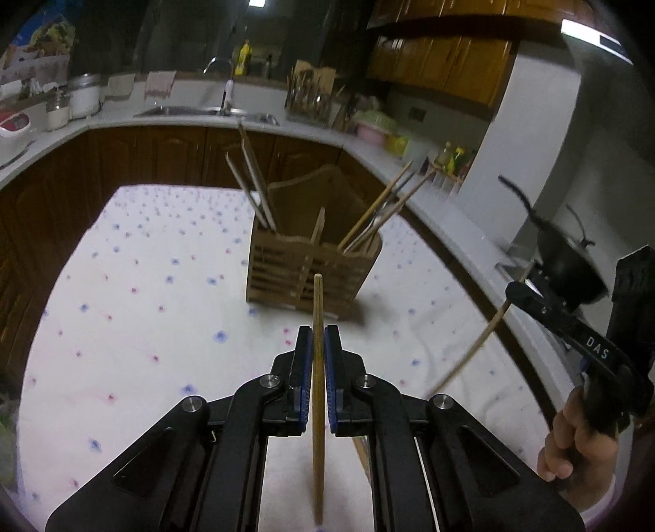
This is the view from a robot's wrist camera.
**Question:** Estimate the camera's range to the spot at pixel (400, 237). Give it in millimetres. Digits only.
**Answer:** 616

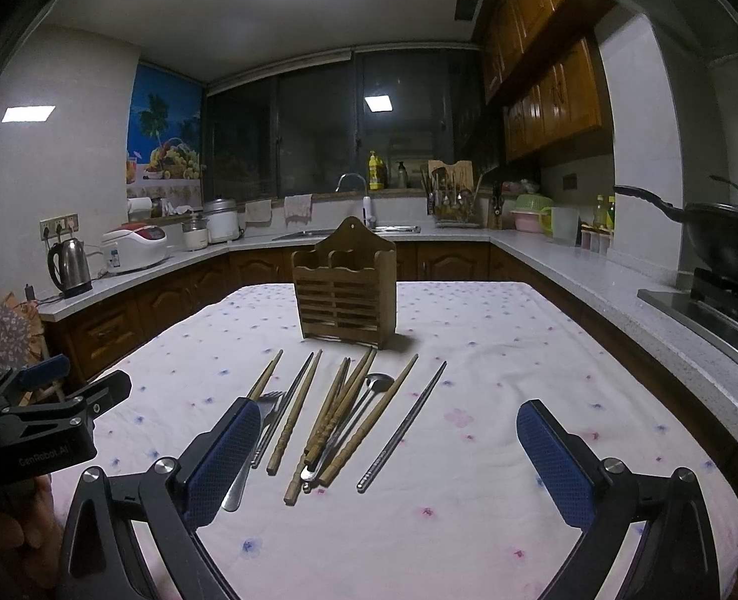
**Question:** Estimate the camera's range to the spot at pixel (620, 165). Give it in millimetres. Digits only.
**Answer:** 650

